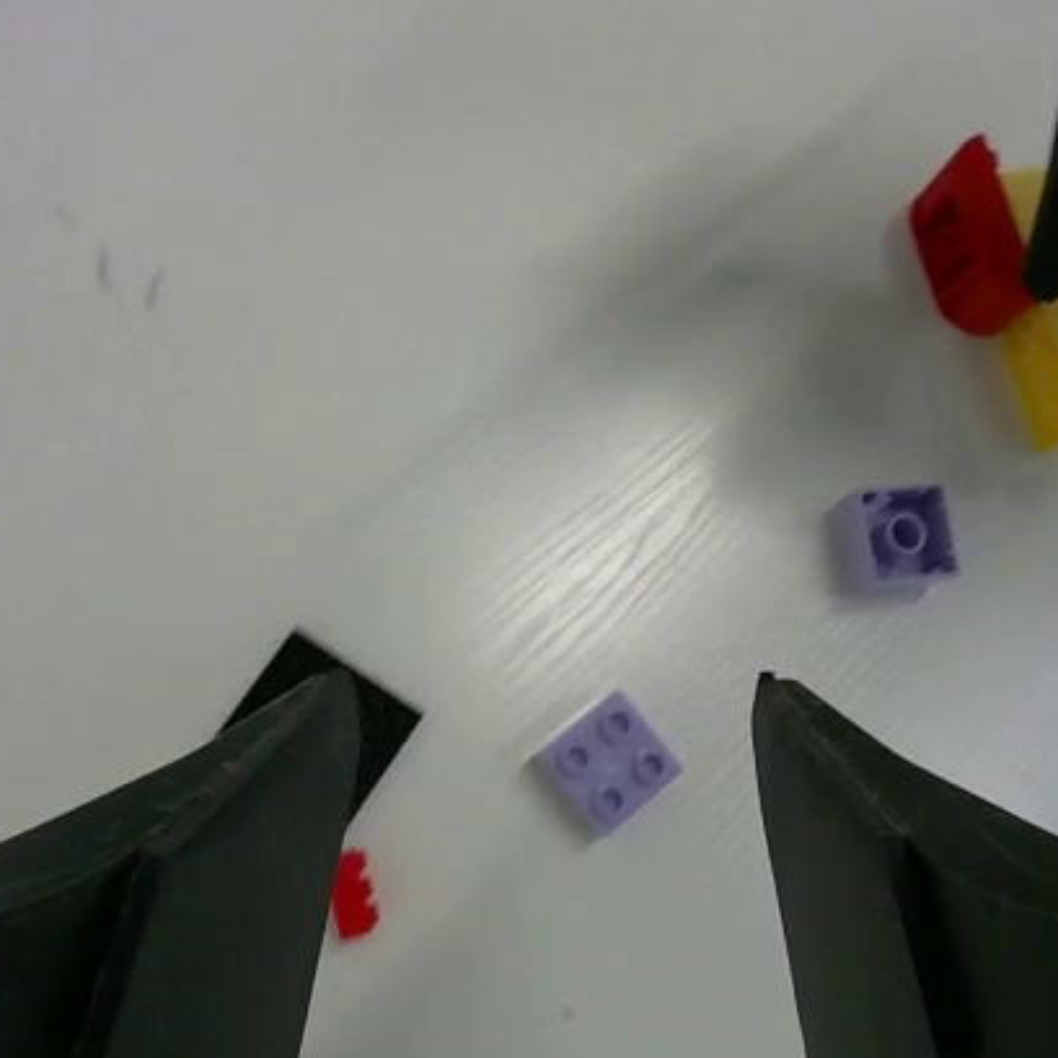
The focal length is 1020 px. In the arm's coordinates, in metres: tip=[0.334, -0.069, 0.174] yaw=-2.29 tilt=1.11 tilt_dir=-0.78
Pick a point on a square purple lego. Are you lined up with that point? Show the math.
Square purple lego: at (606, 764)
Where the gripper would land if lowered vertically: (506, 765)
Gap right in the image ≈ 0.028 m
Gap up in the image ≈ 0.000 m
Image right, in the arm's axes = (cos(yaw), sin(yaw)) = (cos(-2.29), sin(-2.29)) = (-0.659, -0.752)
Image up, in the arm's axes = (-sin(yaw), cos(yaw)) = (0.752, -0.659)
Move = gap right × image right + gap up × image up = 0.028 × (-0.659, -0.752) + 0.000 × (0.752, -0.659) = (-0.018, -0.021) m
Target = tip + move = (0.334, -0.069) + (-0.018, -0.021) = (0.316, -0.090) m
Distance to move = √((-0.018)² + (-0.021)²) = 0.028 m
Lined up (within 0.02 m)? 0.028 ≥ 0.02, so no
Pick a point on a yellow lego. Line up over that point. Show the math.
Yellow lego: at (1043, 342)
Where the gripper would land if lowered vertically: (506, 765)
Gap right in the image ≈ 0.182 m
Gap up in the image ≈ 0.141 m
Image right, in the arm's axes = (cos(yaw), sin(yaw)) = (cos(-2.29), sin(-2.29)) = (-0.659, -0.752)
Image up, in the arm's axes = (-sin(yaw), cos(yaw)) = (0.752, -0.659)
Move = gap right × image right + gap up × image up = 0.182 × (-0.659, -0.752) + 0.141 × (0.752, -0.659) = (-0.014, -0.230) m
Target = tip + move = (0.334, -0.069) + (-0.014, -0.230) = (0.320, -0.299) m
Distance to move = √((-0.014)² + (-0.230)²) = 0.230 m
Lined up already (within 0.02 m)? 0.230 ≥ 0.02, so no
